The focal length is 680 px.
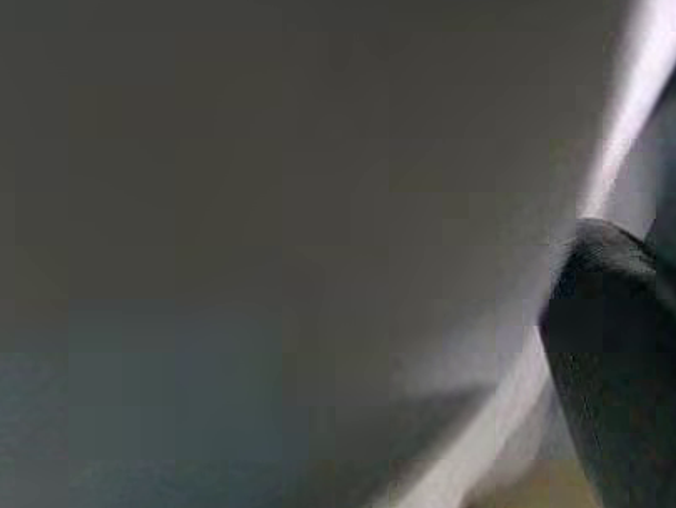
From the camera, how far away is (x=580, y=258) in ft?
0.28

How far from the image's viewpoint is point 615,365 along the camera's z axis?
7.9 cm

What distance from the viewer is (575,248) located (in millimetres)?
90

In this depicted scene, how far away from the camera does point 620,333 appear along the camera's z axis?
7.8 centimetres

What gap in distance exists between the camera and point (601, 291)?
0.08 metres
